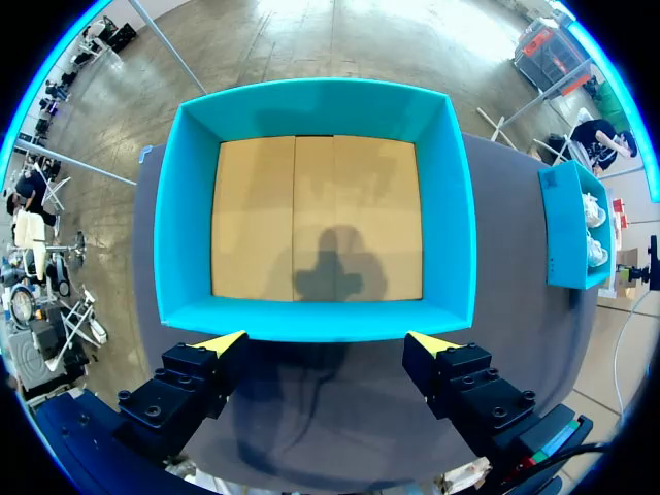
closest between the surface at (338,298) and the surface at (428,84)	the surface at (338,298)
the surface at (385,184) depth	33.8 centimeters
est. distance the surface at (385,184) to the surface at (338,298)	20.0 centimeters
